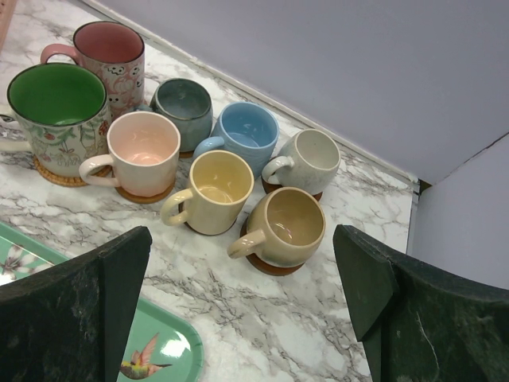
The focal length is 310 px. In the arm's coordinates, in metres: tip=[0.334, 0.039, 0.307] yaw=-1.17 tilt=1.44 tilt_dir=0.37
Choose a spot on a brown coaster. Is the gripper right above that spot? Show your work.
Brown coaster: at (67, 182)
Where the gripper would land: (180, 326)
Offset right in the picture ≈ -0.173 m
Offset up in the picture ≈ 0.176 m
Picture right, in the arm's axes = (cos(yaw), sin(yaw)) = (cos(-1.17), sin(-1.17)) = (0.390, -0.921)
Picture up, in the arm's axes = (-sin(yaw), cos(yaw)) = (0.921, 0.390)
Move = offset right * picture right + offset up * picture up = -0.173 * (0.390, -0.921) + 0.176 * (0.921, 0.390) = (0.095, 0.228) m
Goal = tip + move = (0.334, 0.039) + (0.095, 0.228) = (0.429, 0.267) m
Length of the move = sqrt(0.095^2 + 0.228^2) = 0.247 m
Lined up (within 0.02 m)? 0.247 >= 0.02, so no
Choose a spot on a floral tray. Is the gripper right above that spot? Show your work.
Floral tray: at (163, 340)
Where the gripper would land: (180, 326)
Offset right in the picture ≈ -0.017 m
Offset up in the picture ≈ -0.015 m
Picture right, in the arm's axes = (cos(yaw), sin(yaw)) = (cos(-1.17), sin(-1.17)) = (0.390, -0.921)
Picture up, in the arm's axes = (-sin(yaw), cos(yaw)) = (0.921, 0.390)
Move = offset right * picture right + offset up * picture up = -0.017 * (0.390, -0.921) + (-0.015) * (0.921, 0.390) = (-0.020, 0.010) m
Goal = tip + move = (0.334, 0.039) + (-0.020, 0.010) = (0.314, 0.049) m
Length of the move = sqrt((-0.020)^2 + 0.010^2) = 0.022 m
Lined up (within 0.02 m)? 0.022 >= 0.02, so no
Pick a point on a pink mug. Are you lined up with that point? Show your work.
Pink mug: at (108, 48)
Where the gripper would land: (180, 326)
Offset right in the picture ≈ -0.151 m
Offset up in the picture ≈ 0.346 m
Picture right, in the arm's axes = (cos(yaw), sin(yaw)) = (cos(-1.17), sin(-1.17)) = (0.390, -0.921)
Picture up, in the arm's axes = (-sin(yaw), cos(yaw)) = (0.921, 0.390)
Move = offset right * picture right + offset up * picture up = -0.151 * (0.390, -0.921) + 0.346 * (0.921, 0.390) = (0.260, 0.274) m
Goal = tip + move = (0.334, 0.039) + (0.260, 0.274) = (0.594, 0.313) m
Length of the move = sqrt(0.260^2 + 0.274^2) = 0.378 m
Lined up (within 0.02 m)? 0.378 >= 0.02, so no
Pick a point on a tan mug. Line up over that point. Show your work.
Tan mug: at (287, 220)
Where the gripper would land: (180, 326)
Offset right in the picture ≈ 0.134 m
Offset up in the picture ≈ 0.145 m
Picture right, in the arm's axes = (cos(yaw), sin(yaw)) = (cos(-1.17), sin(-1.17)) = (0.390, -0.921)
Picture up, in the arm's axes = (-sin(yaw), cos(yaw)) = (0.921, 0.390)
Move = offset right * picture right + offset up * picture up = 0.134 * (0.390, -0.921) + 0.145 * (0.921, 0.390) = (0.186, -0.067) m
Goal = tip + move = (0.334, 0.039) + (0.186, -0.067) = (0.520, -0.028) m
Length of the move = sqrt(0.186^2 + (-0.067)^2) = 0.198 m
Lined up before moving (within 0.02 m)? 0.198 >= 0.02, so no
